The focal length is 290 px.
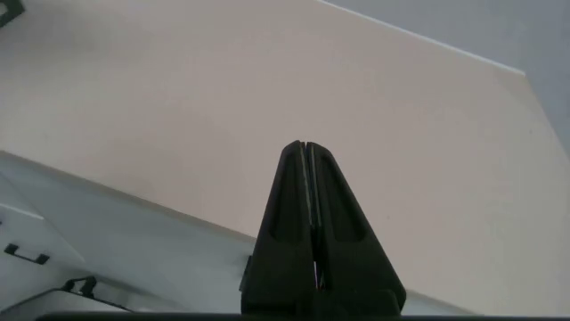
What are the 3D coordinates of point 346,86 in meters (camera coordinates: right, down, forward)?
(0.097, -0.118, 0.460)

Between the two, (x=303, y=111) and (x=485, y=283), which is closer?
(x=485, y=283)

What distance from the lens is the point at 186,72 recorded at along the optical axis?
39.8 centimetres

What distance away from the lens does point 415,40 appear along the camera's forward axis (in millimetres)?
610

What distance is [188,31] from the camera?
456 mm

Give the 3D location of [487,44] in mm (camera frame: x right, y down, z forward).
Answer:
(447, -256, 634)

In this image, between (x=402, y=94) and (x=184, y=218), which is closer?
(x=184, y=218)

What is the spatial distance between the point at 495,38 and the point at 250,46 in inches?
21.27

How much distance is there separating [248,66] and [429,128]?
0.291 m

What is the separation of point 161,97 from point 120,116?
54 mm

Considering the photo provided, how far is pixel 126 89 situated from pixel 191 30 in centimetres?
16.3

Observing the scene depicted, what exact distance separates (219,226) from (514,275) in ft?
1.079

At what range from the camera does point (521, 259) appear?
13.22 inches

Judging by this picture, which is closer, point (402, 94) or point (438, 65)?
point (402, 94)

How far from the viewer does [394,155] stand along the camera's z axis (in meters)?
0.391

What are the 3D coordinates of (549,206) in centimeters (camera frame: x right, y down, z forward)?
(36.5, 6.3, 39.6)

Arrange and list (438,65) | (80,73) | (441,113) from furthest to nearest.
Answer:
(438,65), (441,113), (80,73)

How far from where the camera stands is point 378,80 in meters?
0.489

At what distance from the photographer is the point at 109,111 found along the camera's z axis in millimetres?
332

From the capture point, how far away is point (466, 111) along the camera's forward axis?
49.1cm

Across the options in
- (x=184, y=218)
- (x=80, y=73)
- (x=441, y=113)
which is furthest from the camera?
(x=441, y=113)

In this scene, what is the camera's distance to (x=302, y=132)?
1.246 feet

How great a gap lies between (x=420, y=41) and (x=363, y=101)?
0.284m
